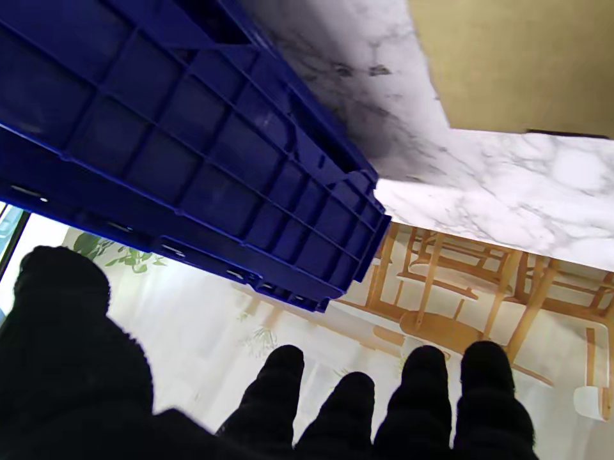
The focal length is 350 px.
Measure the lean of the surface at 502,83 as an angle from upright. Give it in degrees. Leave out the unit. 89
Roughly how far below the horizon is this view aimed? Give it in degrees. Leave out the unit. 9
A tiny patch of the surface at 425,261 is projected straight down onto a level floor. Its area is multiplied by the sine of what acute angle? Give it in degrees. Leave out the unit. 4
